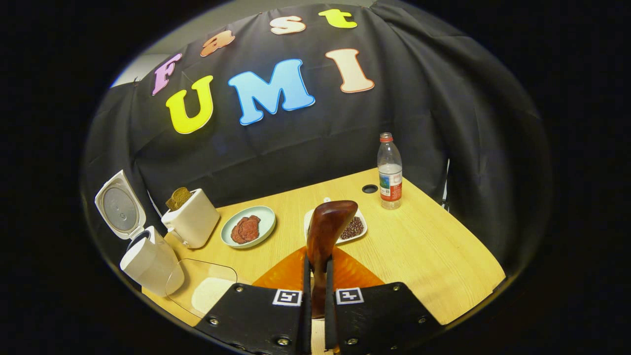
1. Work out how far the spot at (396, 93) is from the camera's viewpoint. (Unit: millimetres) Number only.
548
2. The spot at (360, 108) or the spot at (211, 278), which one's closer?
spot at (211, 278)
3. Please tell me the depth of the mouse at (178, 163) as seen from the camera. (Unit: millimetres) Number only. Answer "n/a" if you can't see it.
n/a
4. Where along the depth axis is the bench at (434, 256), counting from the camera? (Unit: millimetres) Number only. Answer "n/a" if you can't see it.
208
